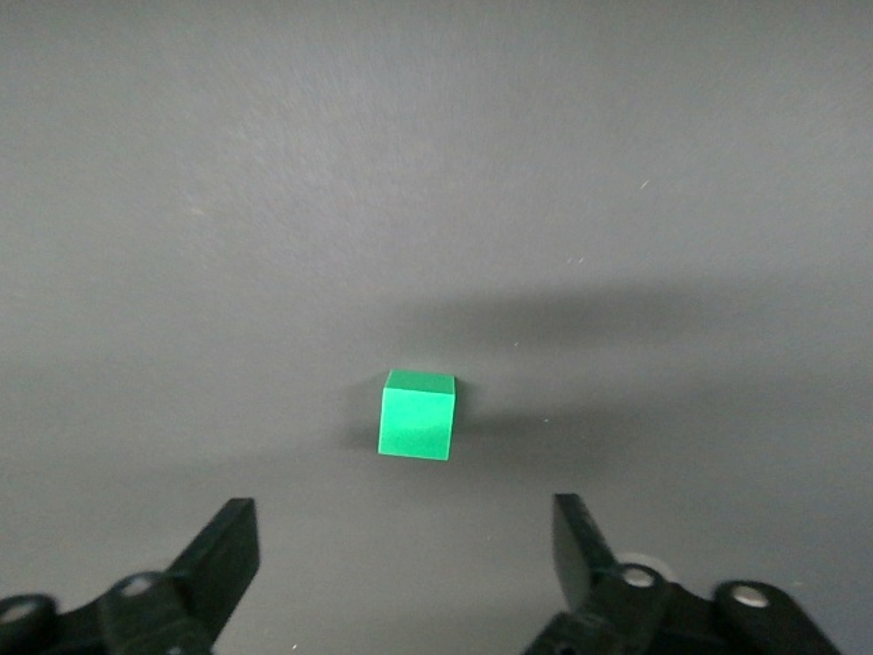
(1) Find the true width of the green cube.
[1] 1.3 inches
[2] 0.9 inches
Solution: [1]
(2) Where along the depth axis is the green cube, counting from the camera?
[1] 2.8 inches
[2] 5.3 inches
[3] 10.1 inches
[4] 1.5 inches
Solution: [3]
